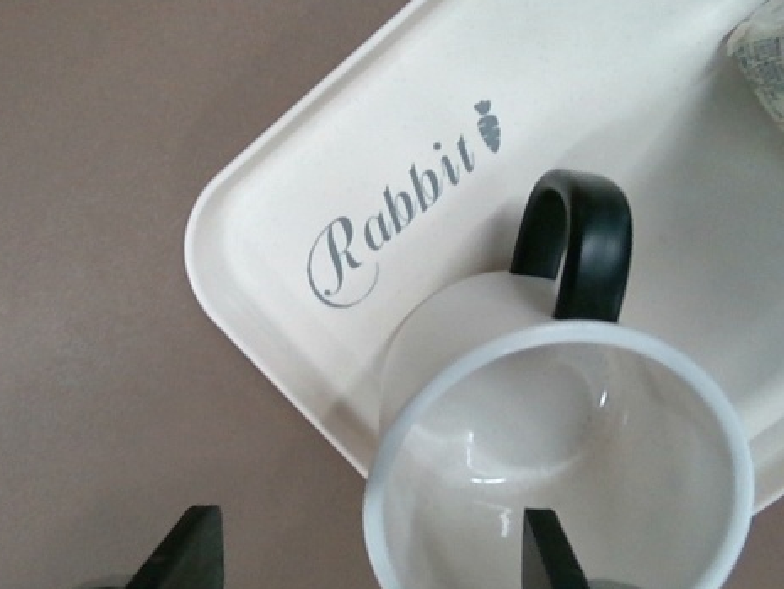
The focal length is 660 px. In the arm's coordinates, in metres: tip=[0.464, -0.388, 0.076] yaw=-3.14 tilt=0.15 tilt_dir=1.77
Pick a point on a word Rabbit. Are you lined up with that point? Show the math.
Word Rabbit: at (390, 206)
Where the gripper would land: (370, 554)
Offset right in the image ≈ 0.007 m
Offset up in the image ≈ 0.080 m
Image right, in the arm's axes = (cos(yaw), sin(yaw)) = (cos(-3.14), sin(-3.14)) = (-1.000, -0.002)
Image up, in the arm's axes = (-sin(yaw), cos(yaw)) = (0.002, -1.000)
Move = offset right × image right + offset up × image up = 0.007 × (-1.000, -0.002) + 0.080 × (0.002, -1.000) = (-0.007, -0.080) m
Target = tip + move = (0.464, -0.388) + (-0.007, -0.080) = (0.457, -0.468) m
Distance to move = √((-0.007)² + (-0.080)²) = 0.080 m
Lined up (within 0.02 m)? 0.080 ≥ 0.02, so no
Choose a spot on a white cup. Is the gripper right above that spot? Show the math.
White cup: at (558, 461)
Where the gripper would land: (370, 554)
Offset right in the image ≈ 0.069 m
Offset up in the image ≈ -0.016 m, after correcting for the viewing angle (in raw pixels, the point is above the landing spot)
Image right, in the arm's axes = (cos(yaw), sin(yaw)) = (cos(-3.14), sin(-3.14)) = (-1.000, -0.002)
Image up, in the arm's axes = (-sin(yaw), cos(yaw)) = (0.002, -1.000)
Move = offset right × image right + offset up × image up = 0.069 × (-1.000, -0.002) + (-0.016) × (0.002, -1.000) = (-0.069, 0.016) m
Target = tip + move = (0.464, -0.388) + (-0.069, 0.016) = (0.395, -0.372) m
Distance to move = √((-0.069)² + 0.016²) = 0.071 m
Lined up (within 0.02 m)? 0.071 ≥ 0.02, so no
